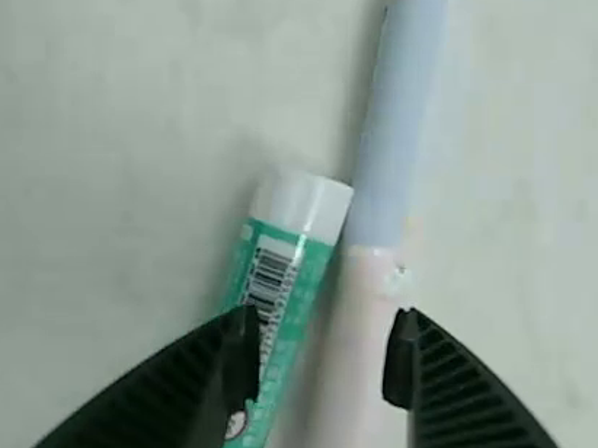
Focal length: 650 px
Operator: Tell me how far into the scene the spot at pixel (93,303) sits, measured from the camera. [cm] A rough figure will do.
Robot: Maybe 17 cm.
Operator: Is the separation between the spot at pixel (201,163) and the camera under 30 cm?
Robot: Yes
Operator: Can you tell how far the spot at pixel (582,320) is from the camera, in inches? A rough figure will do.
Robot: That's 7 in.
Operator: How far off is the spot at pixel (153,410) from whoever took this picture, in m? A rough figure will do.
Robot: Roughly 0.10 m from the viewpoint.
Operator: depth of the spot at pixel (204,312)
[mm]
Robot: 169 mm or so.
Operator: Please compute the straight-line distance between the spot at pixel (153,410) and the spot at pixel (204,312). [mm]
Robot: They're about 69 mm apart.
